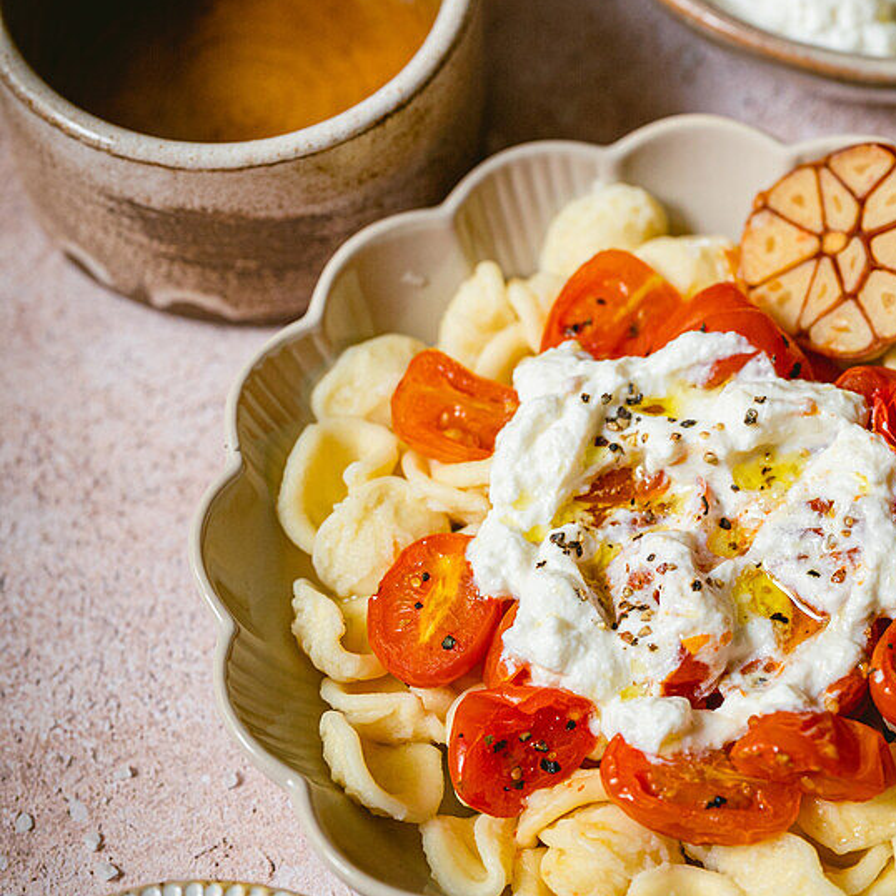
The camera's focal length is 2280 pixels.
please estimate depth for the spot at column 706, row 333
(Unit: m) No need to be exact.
Around 0.41 m.
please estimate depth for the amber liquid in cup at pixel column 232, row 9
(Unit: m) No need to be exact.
Around 0.47 m.
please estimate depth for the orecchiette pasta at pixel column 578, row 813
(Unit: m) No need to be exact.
Around 0.39 m.
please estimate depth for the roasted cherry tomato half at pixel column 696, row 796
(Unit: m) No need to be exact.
Around 0.38 m.
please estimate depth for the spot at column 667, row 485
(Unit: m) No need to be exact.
Around 0.41 m.
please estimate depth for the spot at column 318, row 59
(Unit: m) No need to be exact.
Around 0.47 m.
